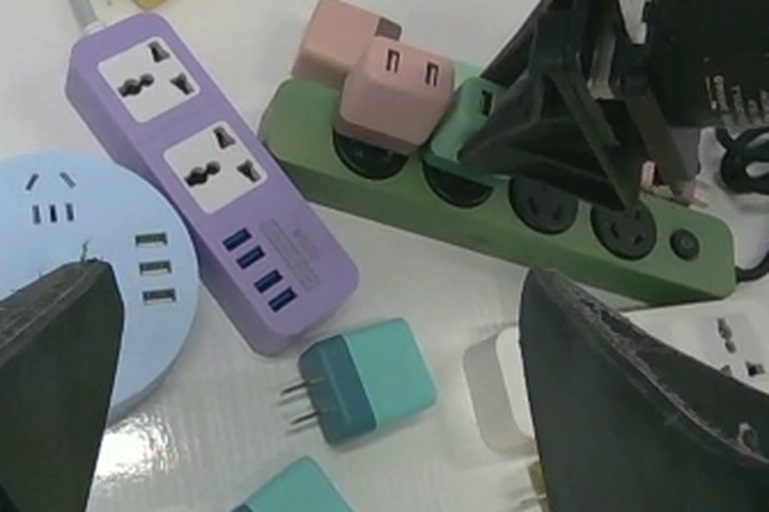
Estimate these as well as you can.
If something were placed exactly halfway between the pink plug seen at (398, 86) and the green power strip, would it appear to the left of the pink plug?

no

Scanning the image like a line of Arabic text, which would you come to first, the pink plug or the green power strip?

the green power strip

